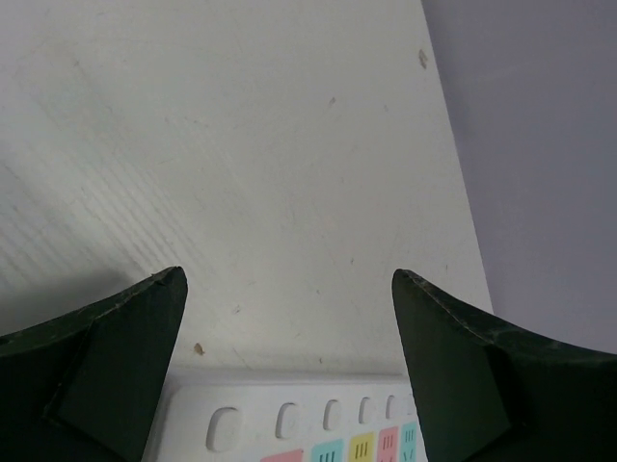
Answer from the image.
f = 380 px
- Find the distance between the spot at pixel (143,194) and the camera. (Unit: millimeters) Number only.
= 160
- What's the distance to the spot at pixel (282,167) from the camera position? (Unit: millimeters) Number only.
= 235
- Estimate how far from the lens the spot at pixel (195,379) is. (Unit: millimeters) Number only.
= 142
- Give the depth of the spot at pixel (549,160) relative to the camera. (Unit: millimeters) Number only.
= 551
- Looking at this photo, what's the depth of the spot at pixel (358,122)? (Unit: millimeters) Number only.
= 317
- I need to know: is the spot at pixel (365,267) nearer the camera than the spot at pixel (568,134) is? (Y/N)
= Y.
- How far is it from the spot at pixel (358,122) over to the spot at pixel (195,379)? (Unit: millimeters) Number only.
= 246
